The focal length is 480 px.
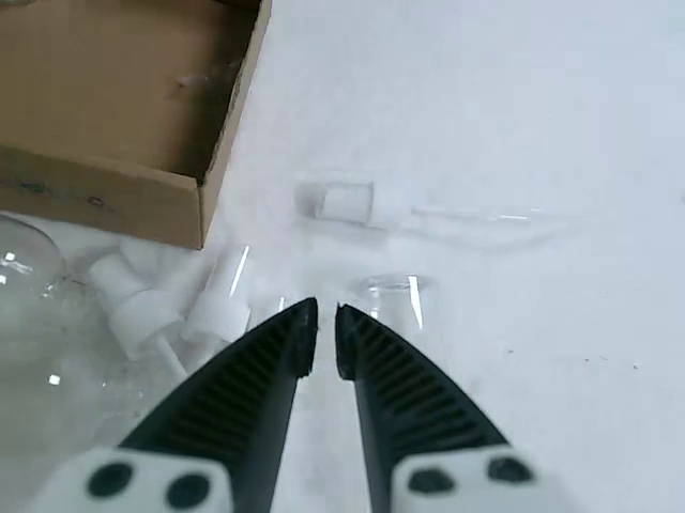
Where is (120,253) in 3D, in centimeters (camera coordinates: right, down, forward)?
(-9.1, -0.1, 18.9)

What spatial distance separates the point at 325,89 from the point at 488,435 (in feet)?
0.70

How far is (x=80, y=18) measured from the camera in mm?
241

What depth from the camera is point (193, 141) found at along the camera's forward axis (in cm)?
22.5

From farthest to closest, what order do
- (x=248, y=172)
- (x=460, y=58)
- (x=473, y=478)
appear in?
(x=460, y=58)
(x=248, y=172)
(x=473, y=478)

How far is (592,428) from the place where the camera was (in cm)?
21.4

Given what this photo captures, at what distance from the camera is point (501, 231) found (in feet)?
0.81

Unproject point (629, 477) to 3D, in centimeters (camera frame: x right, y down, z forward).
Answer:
(11.9, 9.5, 20.9)

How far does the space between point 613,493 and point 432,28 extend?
26.4 cm

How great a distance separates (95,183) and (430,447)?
0.448 ft

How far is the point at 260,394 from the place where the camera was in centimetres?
9.7

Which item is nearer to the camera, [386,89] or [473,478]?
[473,478]

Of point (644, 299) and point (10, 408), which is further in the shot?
point (644, 299)

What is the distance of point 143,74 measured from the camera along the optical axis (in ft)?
0.77

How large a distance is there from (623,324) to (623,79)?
6.81 inches

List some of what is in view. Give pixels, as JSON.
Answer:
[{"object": "small clear cap", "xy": [391, 292]}]

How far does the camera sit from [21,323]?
17.7 cm

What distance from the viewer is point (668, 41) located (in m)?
0.34
